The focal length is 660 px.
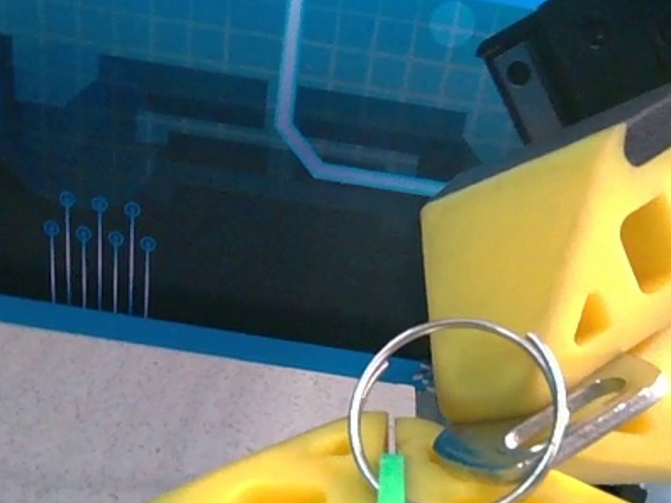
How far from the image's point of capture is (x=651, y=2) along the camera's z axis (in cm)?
11.8

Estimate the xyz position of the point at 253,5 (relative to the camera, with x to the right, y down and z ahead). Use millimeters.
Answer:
(-79, -237, 629)

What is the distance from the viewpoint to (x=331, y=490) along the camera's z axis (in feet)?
0.235

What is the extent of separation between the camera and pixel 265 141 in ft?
2.256

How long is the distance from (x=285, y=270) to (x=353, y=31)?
0.898ft

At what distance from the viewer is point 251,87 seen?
664mm

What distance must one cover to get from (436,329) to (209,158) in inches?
25.30

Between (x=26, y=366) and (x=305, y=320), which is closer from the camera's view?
(x=26, y=366)

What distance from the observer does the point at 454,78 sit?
2.096 feet

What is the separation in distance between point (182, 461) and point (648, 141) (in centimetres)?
57.6

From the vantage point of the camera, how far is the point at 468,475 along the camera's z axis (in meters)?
0.073

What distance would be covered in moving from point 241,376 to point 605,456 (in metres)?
0.651

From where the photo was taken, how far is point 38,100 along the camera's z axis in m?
0.695

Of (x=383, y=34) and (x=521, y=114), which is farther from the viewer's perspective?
(x=383, y=34)

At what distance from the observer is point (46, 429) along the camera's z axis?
2.003 feet

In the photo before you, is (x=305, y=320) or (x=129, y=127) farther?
(x=305, y=320)

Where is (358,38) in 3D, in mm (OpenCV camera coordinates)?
(23, -208, 632)

